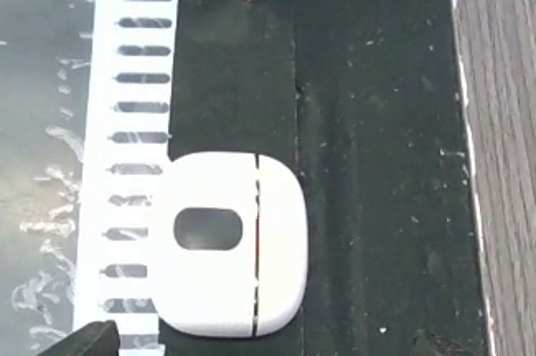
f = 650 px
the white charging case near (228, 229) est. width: 4.2 centimetres
